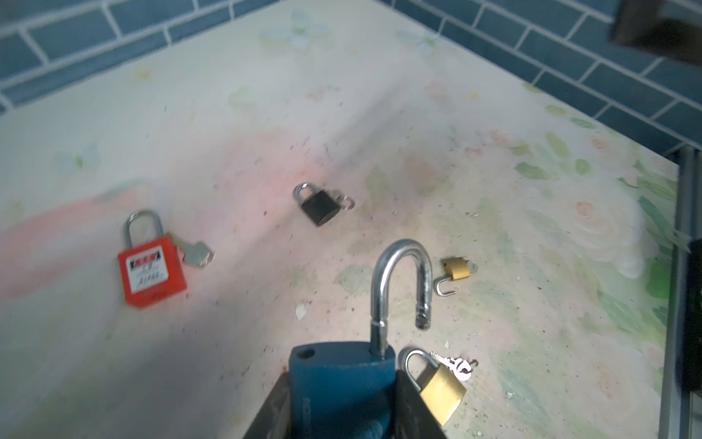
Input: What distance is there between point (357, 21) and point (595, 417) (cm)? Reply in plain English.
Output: The direct distance between point (357, 21) and point (595, 417) works out to 61.7 cm.
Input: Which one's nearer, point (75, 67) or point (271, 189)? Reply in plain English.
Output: Between point (75, 67) and point (271, 189), the one closer to the camera is point (271, 189).
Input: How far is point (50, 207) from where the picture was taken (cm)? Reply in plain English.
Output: Point (50, 207) appears at a camera distance of 24.1 cm.
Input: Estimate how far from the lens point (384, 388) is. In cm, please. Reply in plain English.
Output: The camera depth at point (384, 388) is 8.3 cm.
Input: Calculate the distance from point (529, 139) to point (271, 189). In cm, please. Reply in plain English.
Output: The direct distance between point (529, 139) and point (271, 189) works out to 38.7 cm.
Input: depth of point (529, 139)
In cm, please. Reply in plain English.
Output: The camera's distance to point (529, 139) comes out to 37.2 cm.
